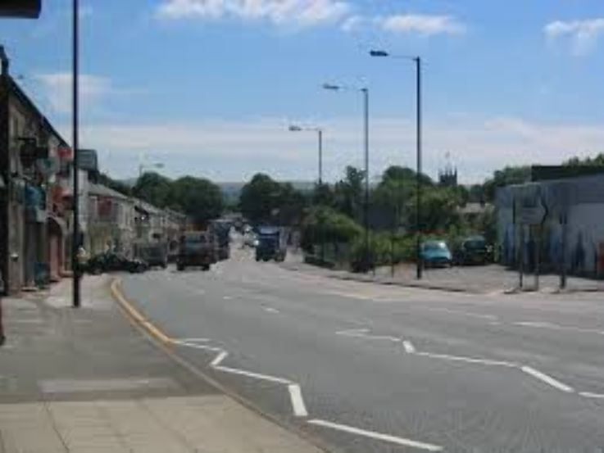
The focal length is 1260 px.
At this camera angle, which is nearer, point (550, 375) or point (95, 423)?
point (95, 423)

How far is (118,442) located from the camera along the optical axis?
1122cm

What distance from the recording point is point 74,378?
16.9m

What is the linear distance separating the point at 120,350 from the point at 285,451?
1110cm

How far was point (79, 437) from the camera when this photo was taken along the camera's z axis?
11468 mm

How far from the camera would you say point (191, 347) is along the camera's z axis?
22812mm

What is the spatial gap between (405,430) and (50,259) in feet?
176

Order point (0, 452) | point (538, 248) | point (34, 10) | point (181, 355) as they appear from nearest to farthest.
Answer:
1. point (34, 10)
2. point (0, 452)
3. point (181, 355)
4. point (538, 248)

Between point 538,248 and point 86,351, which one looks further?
point 538,248

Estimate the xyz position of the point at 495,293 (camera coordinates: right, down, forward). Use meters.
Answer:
(6.99, 2.43, 45.38)

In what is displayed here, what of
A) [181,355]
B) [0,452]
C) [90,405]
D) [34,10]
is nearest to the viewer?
[34,10]

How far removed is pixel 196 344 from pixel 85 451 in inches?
507

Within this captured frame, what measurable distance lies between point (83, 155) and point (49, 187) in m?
3.06

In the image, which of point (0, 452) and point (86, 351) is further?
point (86, 351)

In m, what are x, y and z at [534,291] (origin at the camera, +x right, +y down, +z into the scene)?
(8.63, 2.40, 46.60)

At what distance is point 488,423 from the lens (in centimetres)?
1273

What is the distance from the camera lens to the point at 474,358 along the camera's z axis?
19.4 metres

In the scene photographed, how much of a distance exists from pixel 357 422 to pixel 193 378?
13.9 feet

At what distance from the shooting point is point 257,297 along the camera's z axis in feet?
139

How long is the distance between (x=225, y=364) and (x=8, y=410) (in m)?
6.53

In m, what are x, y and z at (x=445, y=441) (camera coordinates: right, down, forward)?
(1.35, 2.02, 11.82)

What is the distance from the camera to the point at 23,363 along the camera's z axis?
62.2ft

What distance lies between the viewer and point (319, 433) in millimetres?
12484
